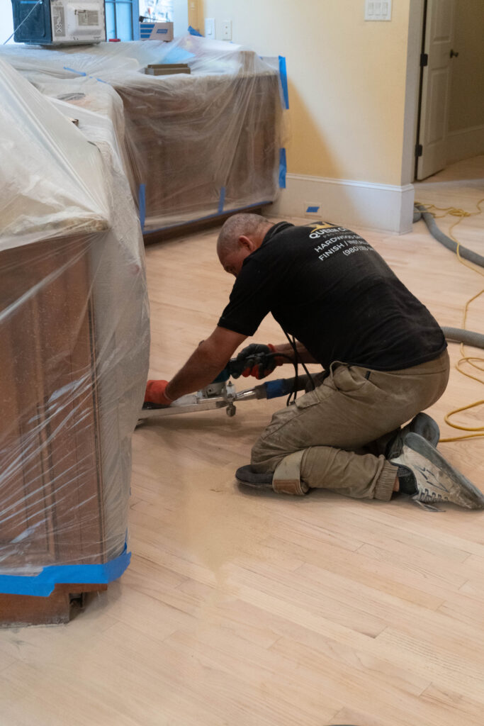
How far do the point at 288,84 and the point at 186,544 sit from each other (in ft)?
11.3

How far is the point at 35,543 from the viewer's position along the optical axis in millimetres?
1448

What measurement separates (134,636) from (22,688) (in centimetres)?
22

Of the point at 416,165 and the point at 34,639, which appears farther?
the point at 416,165

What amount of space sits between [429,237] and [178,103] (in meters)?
1.54

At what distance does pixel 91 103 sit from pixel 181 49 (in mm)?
1905

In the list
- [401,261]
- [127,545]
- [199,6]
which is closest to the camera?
[127,545]

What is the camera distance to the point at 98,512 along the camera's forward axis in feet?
4.76

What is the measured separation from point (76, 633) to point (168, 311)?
1903mm

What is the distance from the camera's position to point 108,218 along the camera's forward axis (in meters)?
1.26

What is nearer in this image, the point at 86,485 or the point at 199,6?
the point at 86,485

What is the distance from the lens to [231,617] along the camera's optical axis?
58.8 inches

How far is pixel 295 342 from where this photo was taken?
2.25 metres

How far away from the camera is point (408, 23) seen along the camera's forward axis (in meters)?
3.91

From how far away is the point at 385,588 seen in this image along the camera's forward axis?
157 cm

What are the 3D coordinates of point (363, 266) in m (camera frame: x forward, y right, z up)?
(1.89, 0.30, 0.23)

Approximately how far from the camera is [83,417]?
4.56 ft

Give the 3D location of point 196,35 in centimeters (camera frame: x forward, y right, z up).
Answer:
(466, -27, 197)

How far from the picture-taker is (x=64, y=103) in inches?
88.1

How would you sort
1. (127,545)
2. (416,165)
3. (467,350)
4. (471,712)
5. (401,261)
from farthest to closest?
(416,165) → (401,261) → (467,350) → (127,545) → (471,712)

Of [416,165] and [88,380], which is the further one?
[416,165]

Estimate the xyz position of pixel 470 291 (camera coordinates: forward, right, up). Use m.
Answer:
(3.40, 1.00, 0.32)

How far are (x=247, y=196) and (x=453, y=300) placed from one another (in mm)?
1737
